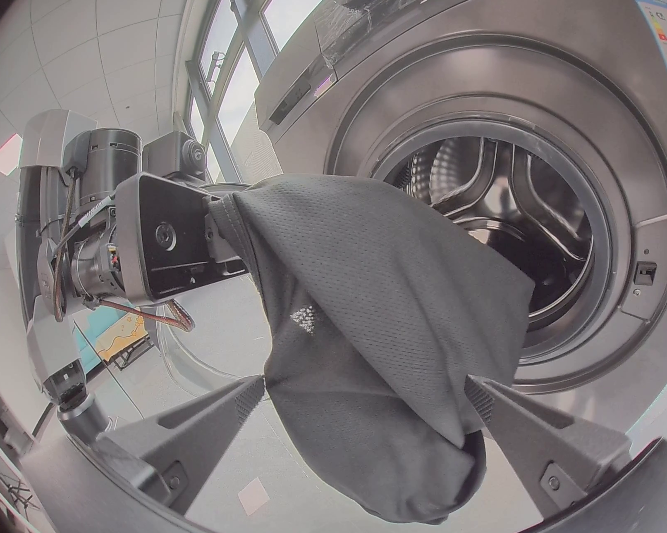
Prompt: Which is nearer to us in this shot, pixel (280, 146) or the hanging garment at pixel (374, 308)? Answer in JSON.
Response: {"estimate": "hanging garment at pixel (374, 308)"}

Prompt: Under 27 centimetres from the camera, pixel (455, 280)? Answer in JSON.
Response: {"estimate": true}

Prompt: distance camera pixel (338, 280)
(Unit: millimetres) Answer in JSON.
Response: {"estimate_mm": 86}

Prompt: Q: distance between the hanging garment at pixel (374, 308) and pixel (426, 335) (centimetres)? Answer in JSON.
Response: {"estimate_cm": 2.9}

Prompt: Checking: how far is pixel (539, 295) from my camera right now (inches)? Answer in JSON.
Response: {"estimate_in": 12.8}

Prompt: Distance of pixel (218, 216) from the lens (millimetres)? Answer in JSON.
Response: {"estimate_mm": 98}

